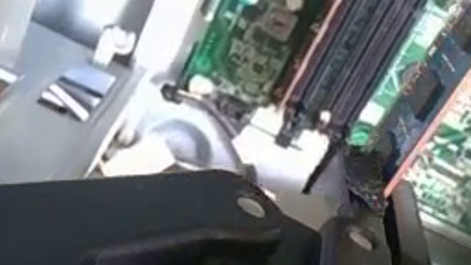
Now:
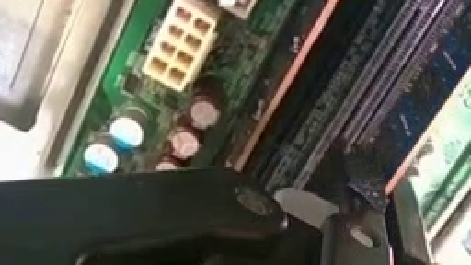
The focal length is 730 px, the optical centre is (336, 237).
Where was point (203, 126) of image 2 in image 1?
out of view
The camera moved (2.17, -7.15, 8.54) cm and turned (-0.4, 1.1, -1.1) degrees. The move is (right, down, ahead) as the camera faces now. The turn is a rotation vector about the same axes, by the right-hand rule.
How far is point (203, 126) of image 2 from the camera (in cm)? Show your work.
Same point in image 1: out of view, so can't triangulate
Depth ≈ 16.7 cm
